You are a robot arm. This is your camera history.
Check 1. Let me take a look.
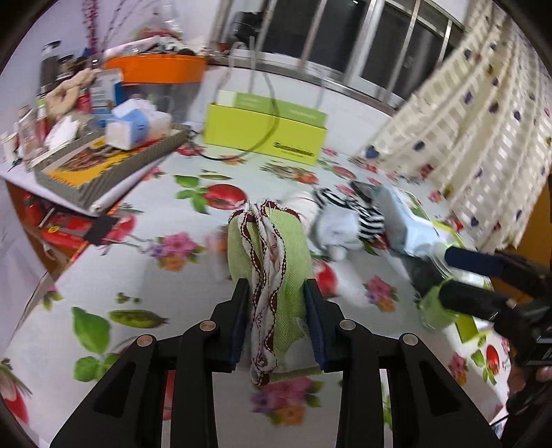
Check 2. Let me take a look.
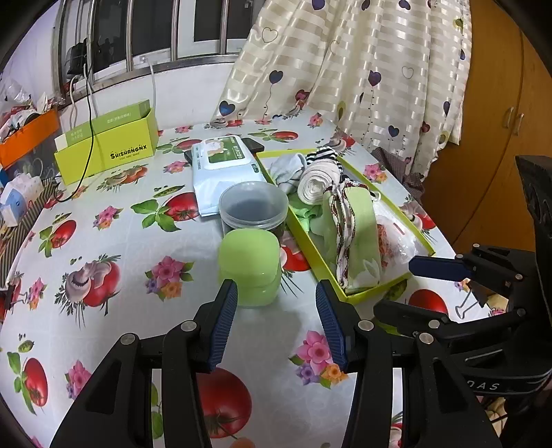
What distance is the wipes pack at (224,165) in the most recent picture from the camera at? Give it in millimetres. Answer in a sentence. Along the camera's viewing axis, the wipes pack at (224,165) in the most recent picture is 254 mm out.
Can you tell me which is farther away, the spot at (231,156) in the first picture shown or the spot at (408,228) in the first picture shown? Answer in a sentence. Between the spot at (231,156) in the first picture shown and the spot at (408,228) in the first picture shown, the greater distance from the camera belongs to the spot at (231,156) in the first picture shown.
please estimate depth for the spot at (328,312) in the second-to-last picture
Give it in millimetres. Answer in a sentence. The camera sees the spot at (328,312) in the second-to-last picture at a depth of 87 mm.
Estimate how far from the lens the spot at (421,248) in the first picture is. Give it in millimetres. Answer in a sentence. Along the camera's viewing axis, the spot at (421,248) in the first picture is 271 mm out.
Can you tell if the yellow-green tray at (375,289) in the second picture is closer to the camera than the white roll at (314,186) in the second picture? Yes.
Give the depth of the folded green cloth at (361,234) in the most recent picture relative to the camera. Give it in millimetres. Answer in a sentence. As far as I can tell, the folded green cloth at (361,234) in the most recent picture is 197 mm from the camera.
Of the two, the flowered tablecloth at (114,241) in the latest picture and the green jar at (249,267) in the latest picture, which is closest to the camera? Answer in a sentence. Comparing the flowered tablecloth at (114,241) in the latest picture and the green jar at (249,267) in the latest picture, the smaller distance from the camera belongs to the green jar.
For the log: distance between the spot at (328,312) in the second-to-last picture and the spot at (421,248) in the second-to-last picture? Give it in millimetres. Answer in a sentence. As the crow flies, the spot at (328,312) in the second-to-last picture to the spot at (421,248) in the second-to-last picture is 276 mm.
